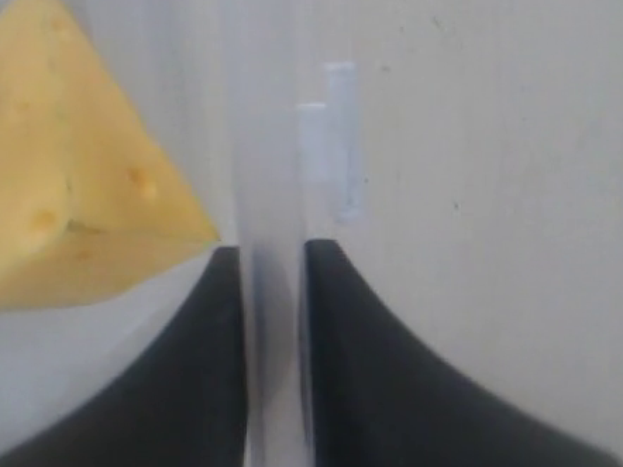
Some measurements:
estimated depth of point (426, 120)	297 millimeters
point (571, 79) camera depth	277 millimeters
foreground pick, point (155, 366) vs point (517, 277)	point (155, 366)
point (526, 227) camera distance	298 millimeters
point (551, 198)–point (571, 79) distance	48 millimeters
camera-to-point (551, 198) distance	292 millimeters
